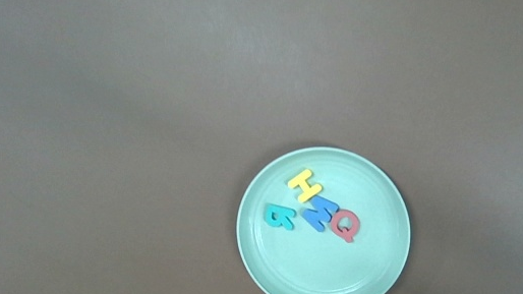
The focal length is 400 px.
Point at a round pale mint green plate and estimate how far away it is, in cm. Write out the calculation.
Location: (313, 273)
Edge pixels: (237, 231), (409, 231)
Span in pixels = 409 - 237 = 172 px
Actual span ≈ 19.9 cm
Depth = focal length × actual span / span in pixels = 400 × 19.9 / 172 = 46.3 cm
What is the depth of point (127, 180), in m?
0.494
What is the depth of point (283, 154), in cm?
46.7
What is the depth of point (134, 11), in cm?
45.4
